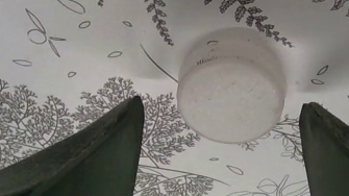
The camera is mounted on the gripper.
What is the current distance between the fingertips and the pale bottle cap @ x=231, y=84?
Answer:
13 millimeters
